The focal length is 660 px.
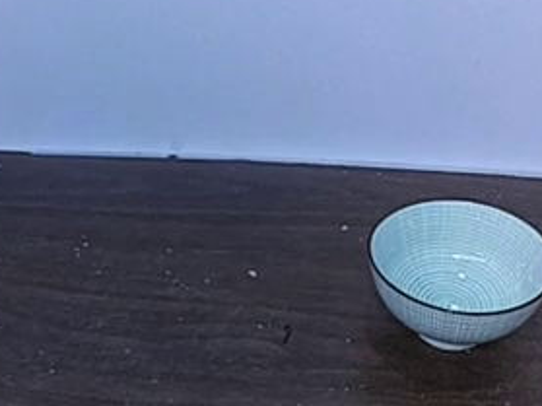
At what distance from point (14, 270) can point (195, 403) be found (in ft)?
0.651

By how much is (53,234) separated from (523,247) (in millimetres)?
353

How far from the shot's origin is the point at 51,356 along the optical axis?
394mm

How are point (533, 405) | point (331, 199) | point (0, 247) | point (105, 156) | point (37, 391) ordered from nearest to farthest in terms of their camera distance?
1. point (533, 405)
2. point (37, 391)
3. point (0, 247)
4. point (331, 199)
5. point (105, 156)

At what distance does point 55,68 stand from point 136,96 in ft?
0.288

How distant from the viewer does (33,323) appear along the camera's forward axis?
420 mm

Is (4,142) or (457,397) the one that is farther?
(4,142)

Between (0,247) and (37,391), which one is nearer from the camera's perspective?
(37,391)

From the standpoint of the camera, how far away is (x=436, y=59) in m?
0.548

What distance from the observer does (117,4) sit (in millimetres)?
568

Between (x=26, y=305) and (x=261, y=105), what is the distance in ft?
0.921

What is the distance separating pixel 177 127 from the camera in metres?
0.624

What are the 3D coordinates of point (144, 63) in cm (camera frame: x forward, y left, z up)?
(59.5, 11.6, 13.0)

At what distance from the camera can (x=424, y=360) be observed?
1.251 feet

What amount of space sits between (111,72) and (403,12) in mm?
273

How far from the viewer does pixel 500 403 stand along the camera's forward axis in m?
0.348

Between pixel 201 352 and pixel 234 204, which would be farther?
pixel 234 204

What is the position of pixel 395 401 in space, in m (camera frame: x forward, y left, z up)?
(0.356, -0.070, -0.111)

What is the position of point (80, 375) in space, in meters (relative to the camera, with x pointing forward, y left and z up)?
(0.379, 0.115, -0.104)

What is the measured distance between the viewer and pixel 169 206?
54.0 cm

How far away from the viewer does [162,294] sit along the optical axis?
1.459 ft

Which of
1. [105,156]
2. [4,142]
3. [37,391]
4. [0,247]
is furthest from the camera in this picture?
[4,142]

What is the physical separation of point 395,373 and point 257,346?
8.6 cm
